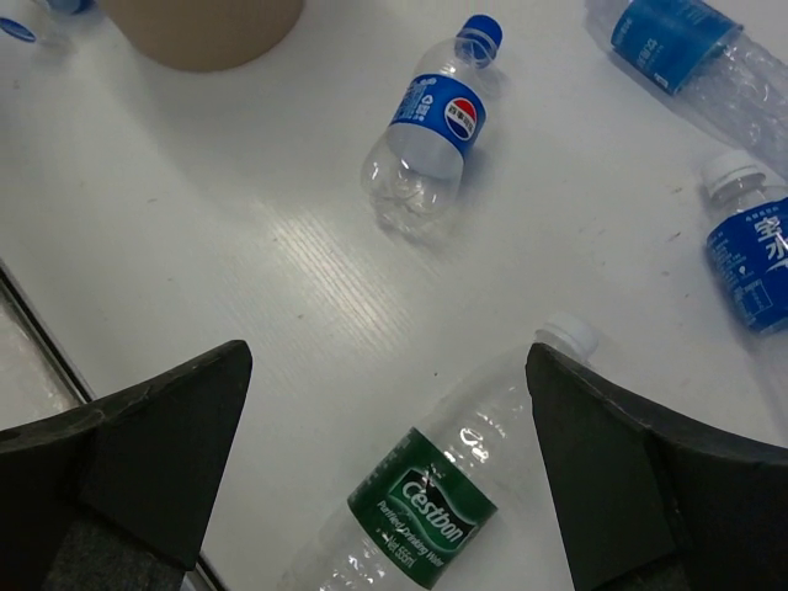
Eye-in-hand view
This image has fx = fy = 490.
Suppose the picture is rotated 360 degrees. Which side of the gripper would the cap near (734, 165) then be on, left or right? -> right
If a robot that mixes up left and right were told to grab the one on the right in this view, which of the cap near (734, 165) or the bottle near (436, 489) would it grab? -> the bottle
If the robot must leave behind whichever item appears nearer the top of the photo, which of the bottle near (436, 489) or the cap near (734, 165) does it take? -> the bottle
